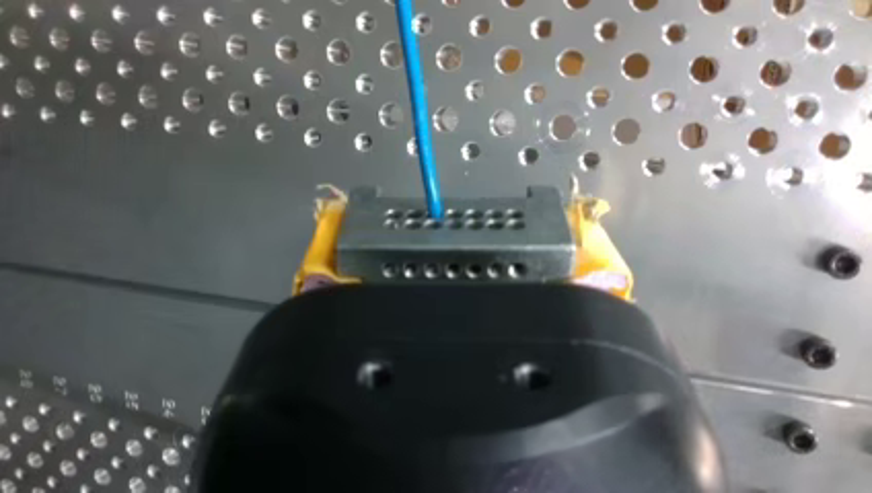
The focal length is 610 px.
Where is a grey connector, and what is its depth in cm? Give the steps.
Pixel: (453, 231)
Edges: (340, 235), (570, 232)
Apparent span = √((570 − 340)² + (235 − 232)²) = 230 px
True span ≈ 4.1 cm
Distance from the camera = focal length × true span / apparent span = 610 × 4.1 / 230 = 10.9 cm
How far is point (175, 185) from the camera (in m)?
0.248
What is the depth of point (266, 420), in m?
0.068
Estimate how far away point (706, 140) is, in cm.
19.3
